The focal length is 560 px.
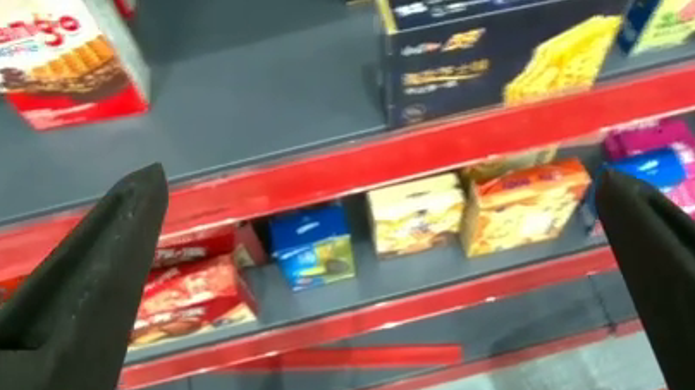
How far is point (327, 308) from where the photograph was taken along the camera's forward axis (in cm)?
76.8

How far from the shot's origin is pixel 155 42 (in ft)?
1.568

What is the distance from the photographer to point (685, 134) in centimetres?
83.8

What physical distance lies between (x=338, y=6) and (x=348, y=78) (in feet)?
0.270

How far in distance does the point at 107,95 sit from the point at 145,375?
488 mm

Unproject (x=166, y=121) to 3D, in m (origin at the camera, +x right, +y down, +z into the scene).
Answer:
(-0.141, -0.057, 0.437)

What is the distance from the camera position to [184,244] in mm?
703

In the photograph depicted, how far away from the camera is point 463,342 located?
1.100 metres

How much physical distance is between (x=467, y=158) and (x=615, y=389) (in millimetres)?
925

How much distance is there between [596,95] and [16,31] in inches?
15.88

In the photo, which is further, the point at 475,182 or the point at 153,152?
the point at 475,182

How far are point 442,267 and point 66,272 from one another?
0.726 meters

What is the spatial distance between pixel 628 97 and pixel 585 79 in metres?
0.050

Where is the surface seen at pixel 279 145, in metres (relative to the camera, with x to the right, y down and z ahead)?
(-0.051, -0.037, 0.419)

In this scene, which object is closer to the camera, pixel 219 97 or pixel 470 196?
pixel 219 97

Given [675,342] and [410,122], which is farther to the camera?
[410,122]

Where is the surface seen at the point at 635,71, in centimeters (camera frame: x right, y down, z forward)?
(21.9, -9.5, 43.2)

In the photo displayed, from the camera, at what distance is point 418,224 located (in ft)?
2.336

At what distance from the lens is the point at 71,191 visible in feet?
1.350

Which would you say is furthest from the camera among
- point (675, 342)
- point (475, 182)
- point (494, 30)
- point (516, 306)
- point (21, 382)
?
point (516, 306)

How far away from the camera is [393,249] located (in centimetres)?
76.4

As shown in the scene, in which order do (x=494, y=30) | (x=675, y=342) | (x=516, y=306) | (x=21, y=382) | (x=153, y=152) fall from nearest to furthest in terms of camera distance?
(x=21, y=382) < (x=675, y=342) < (x=494, y=30) < (x=153, y=152) < (x=516, y=306)

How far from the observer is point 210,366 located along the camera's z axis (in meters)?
0.771
